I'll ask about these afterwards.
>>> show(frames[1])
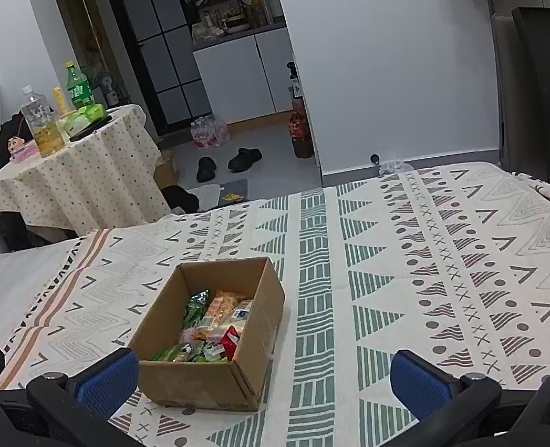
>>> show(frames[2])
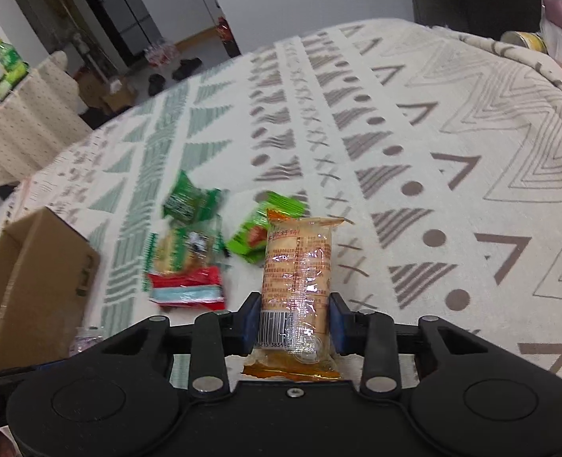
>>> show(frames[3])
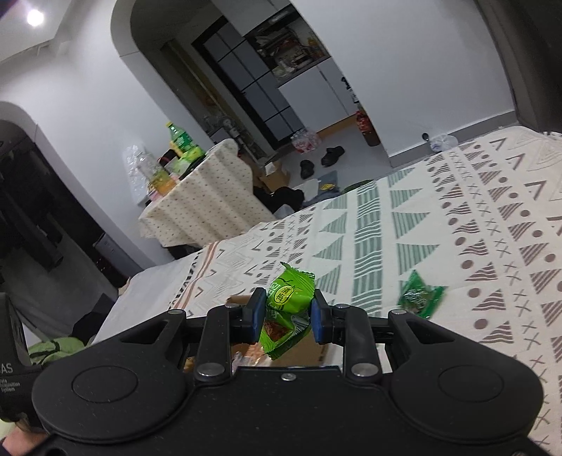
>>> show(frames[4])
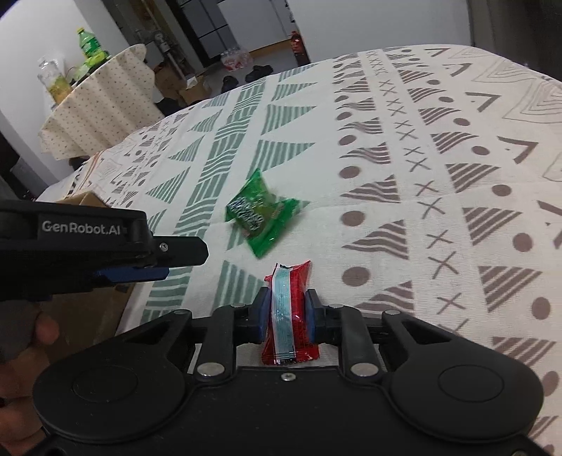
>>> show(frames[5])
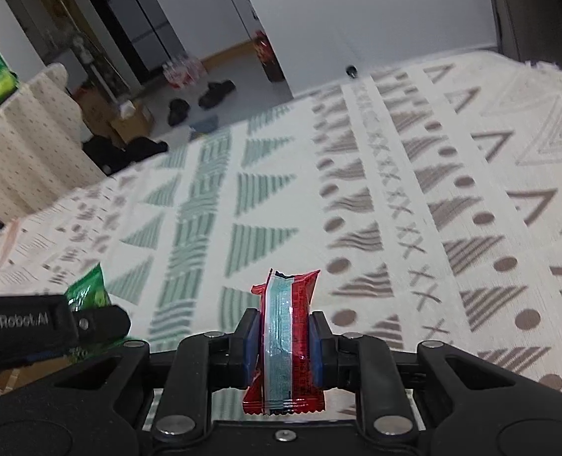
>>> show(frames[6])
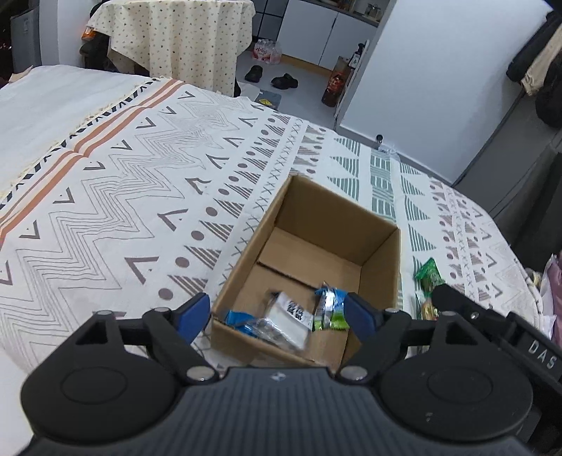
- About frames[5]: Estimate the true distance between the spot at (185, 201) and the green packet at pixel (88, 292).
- 30.2 cm
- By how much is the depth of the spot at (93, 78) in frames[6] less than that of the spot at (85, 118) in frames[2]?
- 53.2 cm
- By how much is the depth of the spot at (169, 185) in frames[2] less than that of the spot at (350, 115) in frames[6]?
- 110.3 cm
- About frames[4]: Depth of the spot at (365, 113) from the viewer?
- 26.0 cm
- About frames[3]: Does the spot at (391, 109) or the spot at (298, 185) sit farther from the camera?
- the spot at (298, 185)
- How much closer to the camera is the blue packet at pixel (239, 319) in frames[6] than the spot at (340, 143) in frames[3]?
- 200.2 cm
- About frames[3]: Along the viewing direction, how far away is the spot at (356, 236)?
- 50.7 cm
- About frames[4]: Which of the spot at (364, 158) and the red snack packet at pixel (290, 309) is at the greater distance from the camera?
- the spot at (364, 158)
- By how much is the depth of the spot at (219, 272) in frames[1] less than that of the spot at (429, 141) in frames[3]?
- 70.1 cm
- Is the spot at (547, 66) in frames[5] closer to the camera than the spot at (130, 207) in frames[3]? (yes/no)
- yes
